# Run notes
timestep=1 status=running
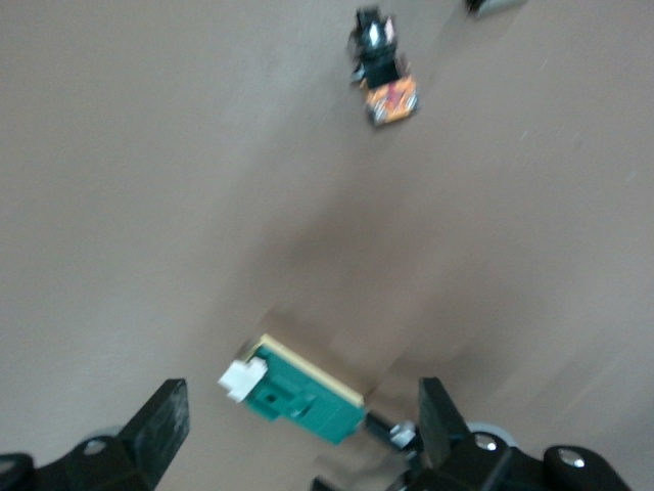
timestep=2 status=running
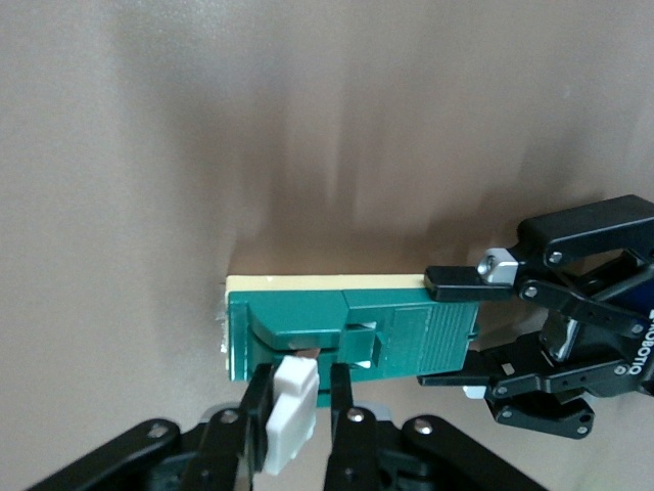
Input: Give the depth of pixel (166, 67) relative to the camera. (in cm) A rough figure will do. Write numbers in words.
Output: fifteen centimetres
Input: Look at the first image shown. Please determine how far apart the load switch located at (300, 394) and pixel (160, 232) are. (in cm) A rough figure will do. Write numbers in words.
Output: nineteen centimetres
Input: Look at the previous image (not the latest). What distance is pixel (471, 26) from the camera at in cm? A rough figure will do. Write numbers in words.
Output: thirty centimetres
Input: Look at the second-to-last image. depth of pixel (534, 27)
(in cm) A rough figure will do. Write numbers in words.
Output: thirty centimetres
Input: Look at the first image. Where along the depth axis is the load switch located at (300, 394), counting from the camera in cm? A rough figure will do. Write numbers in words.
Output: thirty-five centimetres
